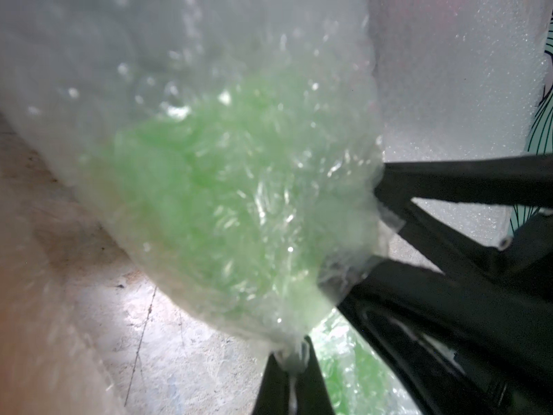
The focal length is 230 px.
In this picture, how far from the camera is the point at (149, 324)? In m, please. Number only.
0.127

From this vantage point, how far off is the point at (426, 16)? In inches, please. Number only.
7.9

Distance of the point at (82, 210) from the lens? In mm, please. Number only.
105

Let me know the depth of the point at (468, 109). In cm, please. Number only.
26.9

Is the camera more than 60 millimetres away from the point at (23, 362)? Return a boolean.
true

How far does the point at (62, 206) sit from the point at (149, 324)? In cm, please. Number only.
6.7

